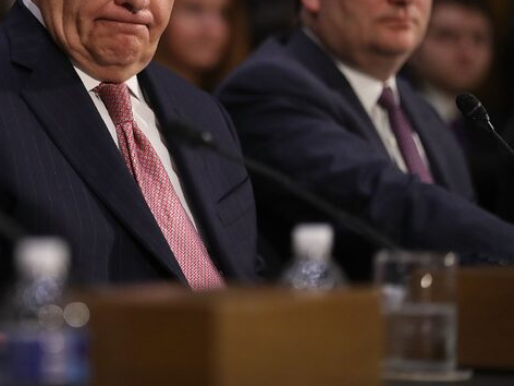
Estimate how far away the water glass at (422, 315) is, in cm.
475.4
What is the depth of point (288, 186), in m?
5.156
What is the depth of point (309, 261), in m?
4.312
